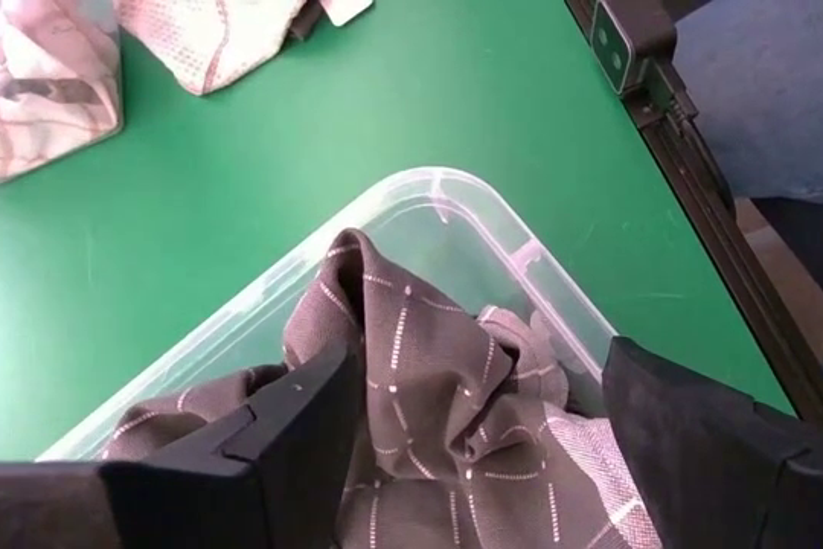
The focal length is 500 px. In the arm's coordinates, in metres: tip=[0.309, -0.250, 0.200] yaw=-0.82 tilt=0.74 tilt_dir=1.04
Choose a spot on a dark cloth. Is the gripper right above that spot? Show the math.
Dark cloth: pixel (445, 398)
Spot straight below the gripper: (512, 399)
Gap right in the picture ≈ -0.022 m
Gap up in the picture ≈ 0.001 m
Picture right, in the arm's axes = (cos(yaw), sin(yaw)) = (cos(-0.82), sin(-0.82)) = (0.682, -0.731)
Picture up, in the arm's axes = (-sin(yaw), cos(yaw)) = (0.731, 0.682)
Move = gap right × picture right + gap up × picture up = -0.022 × (0.682, -0.731) + 0.001 × (0.731, 0.682) = (-0.014, 0.017) m
New position = tip + move = (0.309, -0.250) + (-0.014, 0.017) = (0.295, -0.233) m
Distance to move = √((-0.014)² + 0.017²) = 0.022 m
Lined up (within 0.02 m)? 0.022 ≥ 0.02, so no
